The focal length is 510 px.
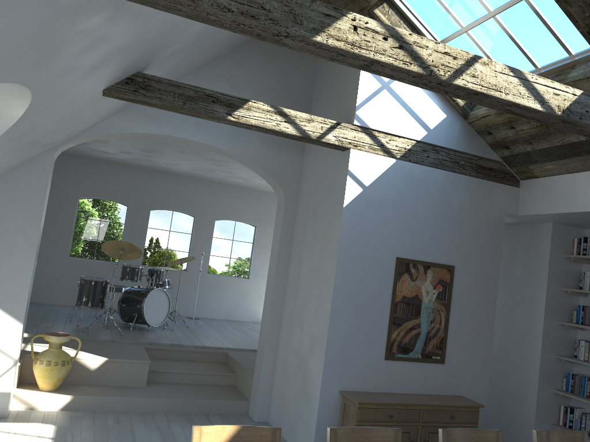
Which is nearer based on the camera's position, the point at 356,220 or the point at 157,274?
the point at 356,220

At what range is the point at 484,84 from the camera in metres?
3.25

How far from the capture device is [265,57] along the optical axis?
6.16 metres

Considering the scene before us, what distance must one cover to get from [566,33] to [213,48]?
3.30 meters

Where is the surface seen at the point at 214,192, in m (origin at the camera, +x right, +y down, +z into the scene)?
(-1.76, -0.62, 11.10)

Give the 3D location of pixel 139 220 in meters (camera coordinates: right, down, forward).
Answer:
(-3.21, -0.02, 10.51)

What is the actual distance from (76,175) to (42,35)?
318 inches

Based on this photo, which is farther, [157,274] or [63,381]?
[157,274]

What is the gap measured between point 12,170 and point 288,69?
10.7 feet

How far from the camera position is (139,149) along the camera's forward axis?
857 cm

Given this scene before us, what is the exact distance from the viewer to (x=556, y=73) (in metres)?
4.63

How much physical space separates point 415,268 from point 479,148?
5.15 ft

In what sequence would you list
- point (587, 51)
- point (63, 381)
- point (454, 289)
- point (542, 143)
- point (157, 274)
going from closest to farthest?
point (587, 51) → point (542, 143) → point (454, 289) → point (63, 381) → point (157, 274)

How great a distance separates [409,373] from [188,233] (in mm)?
6795

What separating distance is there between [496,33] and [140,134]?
3.80m

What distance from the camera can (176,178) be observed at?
35.5 feet

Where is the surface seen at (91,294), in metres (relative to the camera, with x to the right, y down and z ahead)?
(-3.17, 1.16, 7.98)

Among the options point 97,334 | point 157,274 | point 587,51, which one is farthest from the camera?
point 157,274

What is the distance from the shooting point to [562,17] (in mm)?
4252

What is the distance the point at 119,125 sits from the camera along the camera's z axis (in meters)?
5.52

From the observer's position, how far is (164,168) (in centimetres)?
1031

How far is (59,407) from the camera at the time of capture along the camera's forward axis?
5447mm

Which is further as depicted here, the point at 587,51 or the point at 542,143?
the point at 542,143
